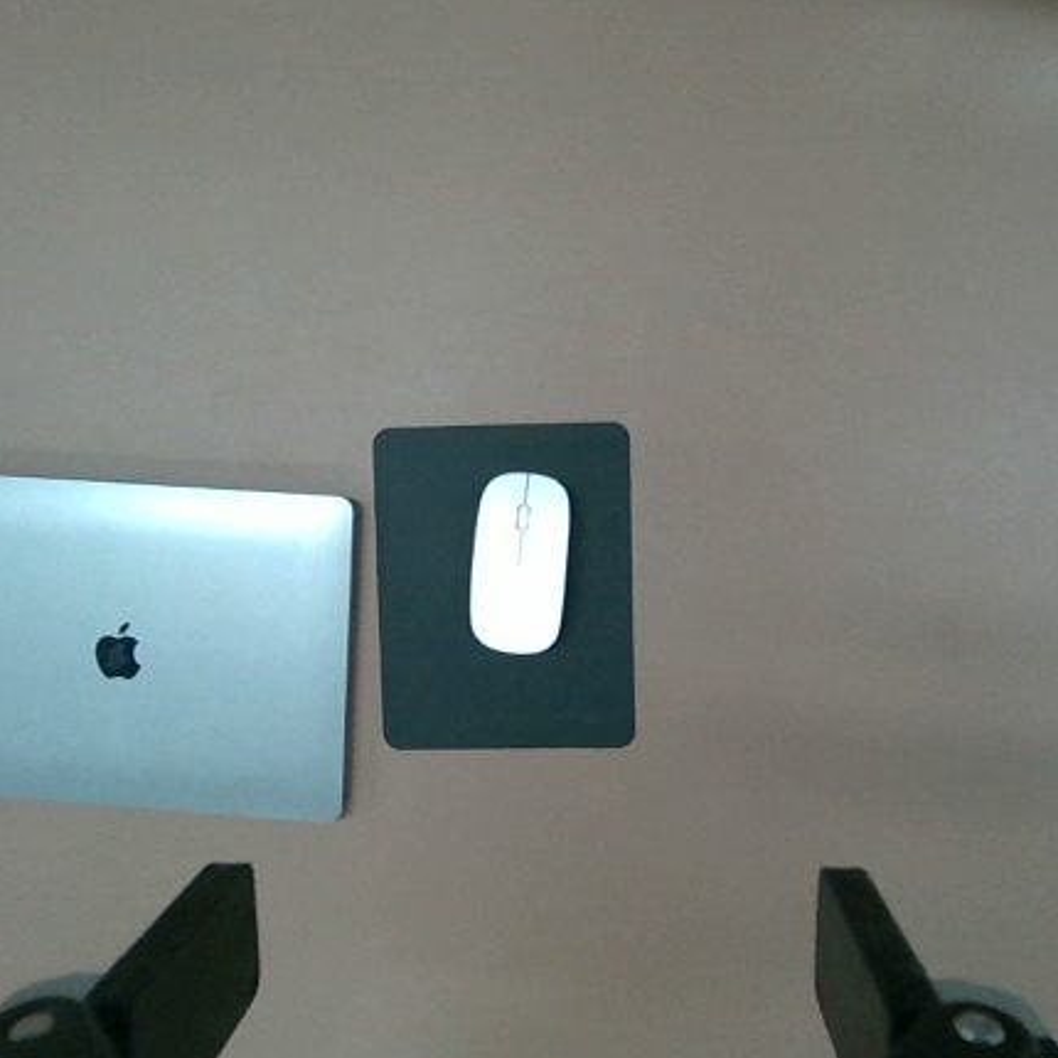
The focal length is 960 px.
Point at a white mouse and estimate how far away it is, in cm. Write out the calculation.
Position in the image: (520, 564)
Endpoints: (512, 653), (527, 474)
Apparent size = √((527 - 512)² + (653 - 474)²) = 180 px
True size ≈ 11.3 cm
Distance from the camera = focal length × true size / apparent size = 960 × 11.3 / 180 = 60.3 cm
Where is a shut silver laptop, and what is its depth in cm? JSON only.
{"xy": [121, 643], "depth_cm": 61.5}
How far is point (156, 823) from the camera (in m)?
0.629
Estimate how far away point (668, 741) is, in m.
0.616
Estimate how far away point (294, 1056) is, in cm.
63.7
